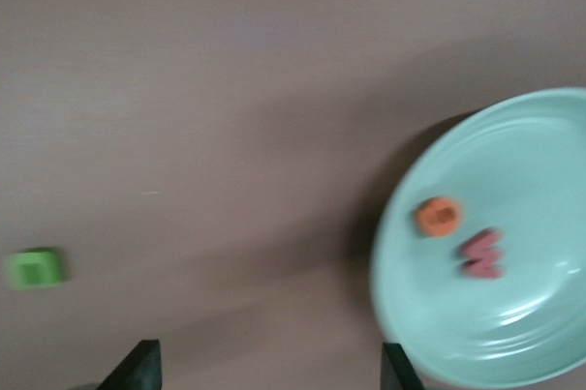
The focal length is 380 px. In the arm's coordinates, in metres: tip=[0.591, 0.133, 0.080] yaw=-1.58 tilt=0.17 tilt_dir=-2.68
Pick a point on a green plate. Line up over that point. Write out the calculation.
Green plate: at (557, 348)
Going straight down, the gripper lands at: (270, 272)
Offset right in the image ≈ 0.203 m
Offset up in the image ≈ -0.064 m
Image right, in the arm's axes = (cos(yaw), sin(yaw)) = (cos(-1.58), sin(-1.58)) = (-0.009, -1.000)
Image up, in the arm's axes = (-sin(yaw), cos(yaw)) = (1.000, -0.009)
Move = offset right * image right + offset up * image up = 0.203 * (-0.009, -1.000) + (-0.064) * (1.000, -0.009) = (-0.066, -0.202) m
Target = tip + move = (0.591, 0.133) + (-0.066, -0.202) = (0.525, -0.069) m
Distance to move = sqrt((-0.066)^2 + (-0.202)^2) = 0.213 m
Lined up before the move (within 0.02 m)? 0.213 >= 0.02, so no
